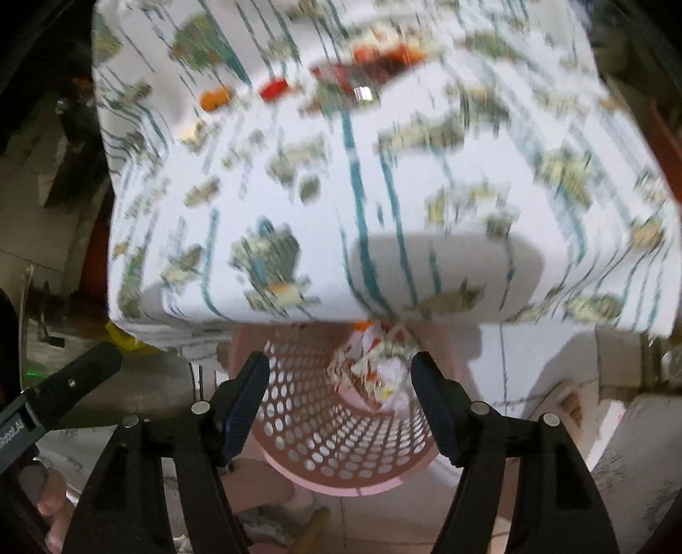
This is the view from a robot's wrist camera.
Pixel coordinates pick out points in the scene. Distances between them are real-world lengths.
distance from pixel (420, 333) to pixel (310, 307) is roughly 30.5 cm
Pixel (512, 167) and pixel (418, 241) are 6.9 cm apart.
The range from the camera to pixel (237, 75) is 20.6 cm.
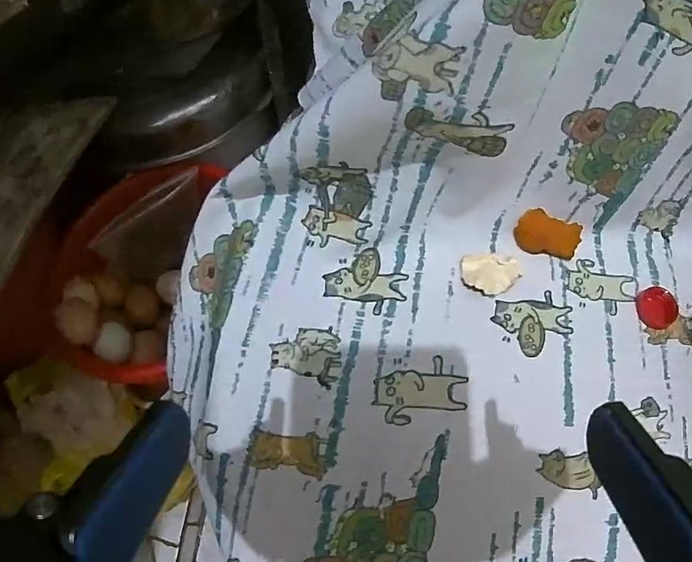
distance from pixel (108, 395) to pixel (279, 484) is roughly 26.3 cm
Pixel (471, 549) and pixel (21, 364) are 42.6 cm apart.
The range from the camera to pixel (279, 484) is 22.9 cm.
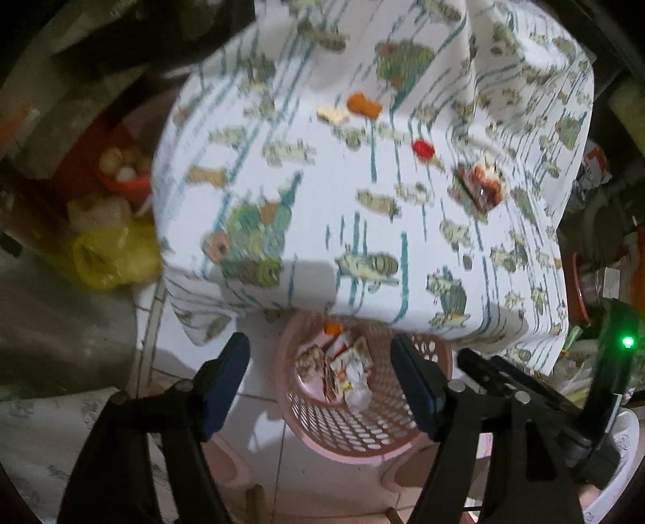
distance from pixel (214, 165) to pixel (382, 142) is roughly 18.6 cm
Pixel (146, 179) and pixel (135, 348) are 31.2 cm apart.
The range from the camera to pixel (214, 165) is 19.6 cm.
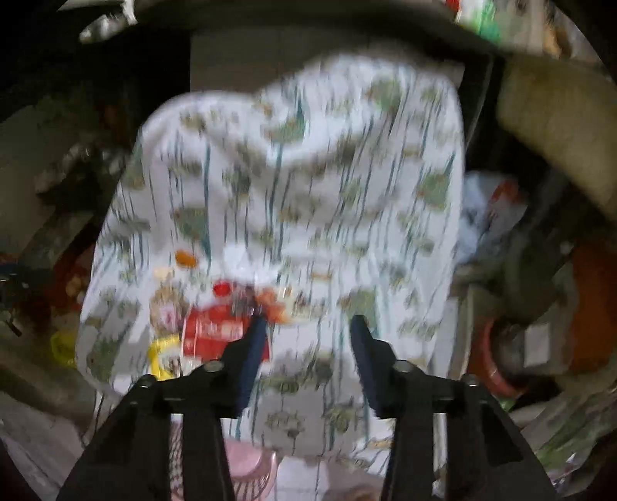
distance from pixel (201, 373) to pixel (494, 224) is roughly 58.2 cm
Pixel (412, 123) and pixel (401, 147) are 4.7 cm apart.
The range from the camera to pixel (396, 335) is 32.5 cm.
